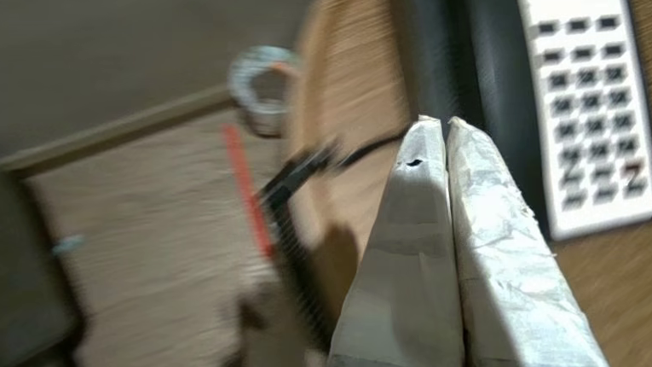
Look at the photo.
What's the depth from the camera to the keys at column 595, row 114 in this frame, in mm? Looks like 309 mm.
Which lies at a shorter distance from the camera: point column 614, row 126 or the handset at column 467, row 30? The handset at column 467, row 30 is nearer.
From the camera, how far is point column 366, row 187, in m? It's about 0.327 m away.
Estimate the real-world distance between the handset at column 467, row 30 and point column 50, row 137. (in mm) It's about 697 mm.
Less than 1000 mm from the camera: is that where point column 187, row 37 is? yes
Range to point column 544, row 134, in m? Around 0.304 m.
